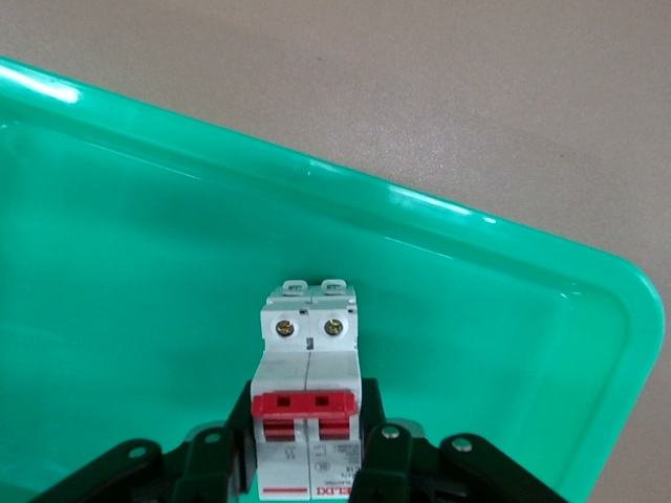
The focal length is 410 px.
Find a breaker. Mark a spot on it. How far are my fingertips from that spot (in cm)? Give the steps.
Where the fingertips would meet: at (311, 400), depth ≈ 16.4 cm
Breaker: at (309, 405), depth ≈ 13.3 cm
Forward = object depth − fingertip depth = 13.3 − 16.4 = -3.1 cm
Right of the fingertips ≈ 0.2 cm
Down from the fingertips ≈ -1.0 cm
Straight-line distance = √(forward² + right² + down²) = √((-3.1)² + 0.2² + (-1.0)²) = 3.3 cm
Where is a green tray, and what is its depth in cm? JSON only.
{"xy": [619, 314], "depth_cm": 17.1}
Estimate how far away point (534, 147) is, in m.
0.182
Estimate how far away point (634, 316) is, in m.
0.167
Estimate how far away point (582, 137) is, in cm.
18.1
